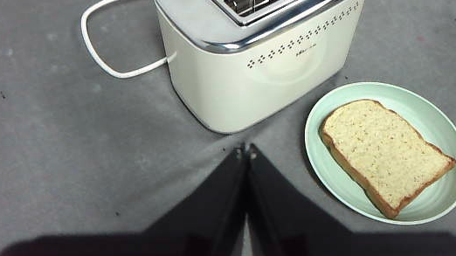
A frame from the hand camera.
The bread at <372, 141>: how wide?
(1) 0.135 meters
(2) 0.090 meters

1

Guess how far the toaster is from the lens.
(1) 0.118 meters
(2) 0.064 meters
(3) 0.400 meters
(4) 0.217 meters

3

